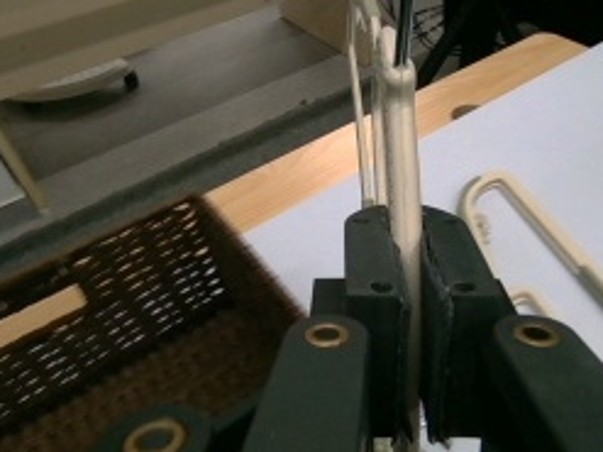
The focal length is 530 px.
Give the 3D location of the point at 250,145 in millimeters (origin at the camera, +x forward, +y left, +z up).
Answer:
(1626, 151, 245)

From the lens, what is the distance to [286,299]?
0.284m

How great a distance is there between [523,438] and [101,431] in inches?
14.29

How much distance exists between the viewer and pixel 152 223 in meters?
0.353

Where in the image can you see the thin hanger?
[399,135]

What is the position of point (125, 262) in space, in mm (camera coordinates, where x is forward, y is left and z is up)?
(360, 115, -24)

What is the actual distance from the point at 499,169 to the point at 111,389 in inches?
15.63

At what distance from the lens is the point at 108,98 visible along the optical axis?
1.886 meters

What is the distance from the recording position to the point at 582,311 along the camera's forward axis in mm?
392

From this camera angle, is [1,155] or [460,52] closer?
[1,155]

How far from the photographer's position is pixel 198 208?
35.7 centimetres

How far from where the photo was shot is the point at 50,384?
1.243ft

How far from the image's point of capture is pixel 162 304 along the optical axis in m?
0.397

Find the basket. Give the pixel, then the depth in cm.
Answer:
[74, 331], 36.8 cm

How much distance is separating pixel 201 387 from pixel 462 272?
1.079 feet

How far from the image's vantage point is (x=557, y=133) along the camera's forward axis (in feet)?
1.795

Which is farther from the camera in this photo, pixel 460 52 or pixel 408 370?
pixel 460 52

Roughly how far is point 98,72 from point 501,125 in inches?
62.00

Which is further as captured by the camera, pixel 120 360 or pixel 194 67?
pixel 194 67
